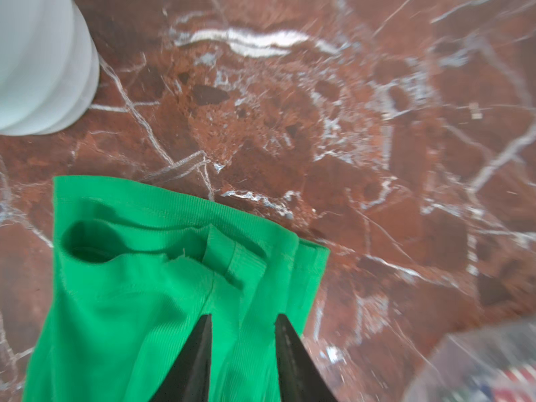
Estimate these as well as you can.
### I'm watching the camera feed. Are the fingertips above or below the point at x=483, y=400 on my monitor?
Above

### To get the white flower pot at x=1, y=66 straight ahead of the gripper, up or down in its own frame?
up

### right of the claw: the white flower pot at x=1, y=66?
No

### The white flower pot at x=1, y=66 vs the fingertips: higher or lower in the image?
Higher

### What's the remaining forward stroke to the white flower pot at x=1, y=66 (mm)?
49

